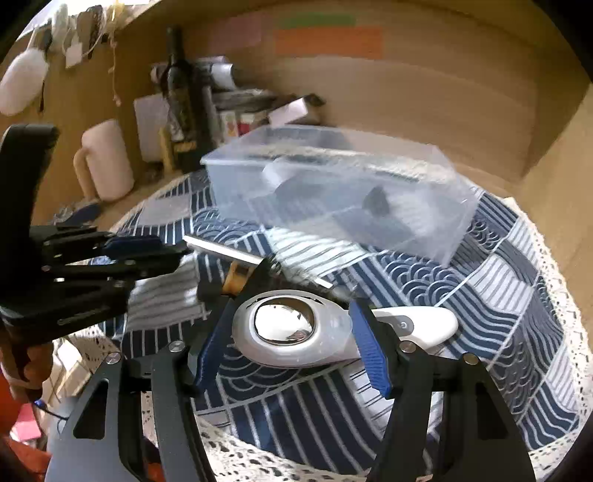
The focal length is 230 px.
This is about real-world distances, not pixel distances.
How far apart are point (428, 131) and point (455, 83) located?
11.4 centimetres

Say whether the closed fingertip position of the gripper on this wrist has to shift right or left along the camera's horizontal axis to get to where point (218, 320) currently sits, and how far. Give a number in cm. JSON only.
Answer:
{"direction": "left", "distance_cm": 3.2}

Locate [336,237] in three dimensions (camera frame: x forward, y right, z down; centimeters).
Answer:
(21.4, 4.4, -0.8)

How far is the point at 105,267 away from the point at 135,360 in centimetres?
7.0

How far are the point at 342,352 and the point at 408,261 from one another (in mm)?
127

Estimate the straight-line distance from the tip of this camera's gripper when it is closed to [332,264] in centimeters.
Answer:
7.6

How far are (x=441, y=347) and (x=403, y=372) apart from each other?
99mm

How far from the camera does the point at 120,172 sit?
32.2 centimetres

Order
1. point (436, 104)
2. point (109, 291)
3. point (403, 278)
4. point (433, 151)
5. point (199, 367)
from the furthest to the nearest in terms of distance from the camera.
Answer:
1. point (436, 104)
2. point (433, 151)
3. point (403, 278)
4. point (109, 291)
5. point (199, 367)

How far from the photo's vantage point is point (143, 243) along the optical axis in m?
0.15

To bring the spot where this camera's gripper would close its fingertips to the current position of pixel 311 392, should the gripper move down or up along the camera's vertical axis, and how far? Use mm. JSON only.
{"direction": "down", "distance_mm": 49}

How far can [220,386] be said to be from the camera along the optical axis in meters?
0.12

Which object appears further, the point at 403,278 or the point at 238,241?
the point at 238,241

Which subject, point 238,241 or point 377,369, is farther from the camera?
point 238,241

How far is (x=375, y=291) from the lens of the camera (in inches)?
6.70

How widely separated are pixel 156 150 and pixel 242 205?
34.0 cm

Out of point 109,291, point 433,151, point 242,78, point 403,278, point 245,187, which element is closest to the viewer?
point 109,291

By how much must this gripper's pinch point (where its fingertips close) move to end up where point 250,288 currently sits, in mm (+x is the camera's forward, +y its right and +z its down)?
(5, -25, -11)

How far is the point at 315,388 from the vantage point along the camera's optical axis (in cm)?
11.5

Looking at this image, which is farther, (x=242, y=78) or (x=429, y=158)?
(x=242, y=78)

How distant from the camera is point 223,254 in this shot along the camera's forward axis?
19.8 centimetres

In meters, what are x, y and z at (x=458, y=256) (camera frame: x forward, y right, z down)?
(0.194, 0.177, 0.012)

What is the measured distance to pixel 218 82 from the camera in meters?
0.31

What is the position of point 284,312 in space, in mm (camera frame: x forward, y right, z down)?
(109, -3, 32)

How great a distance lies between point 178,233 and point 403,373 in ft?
0.80

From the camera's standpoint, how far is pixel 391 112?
13.05 inches

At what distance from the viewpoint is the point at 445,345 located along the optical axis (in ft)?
0.41
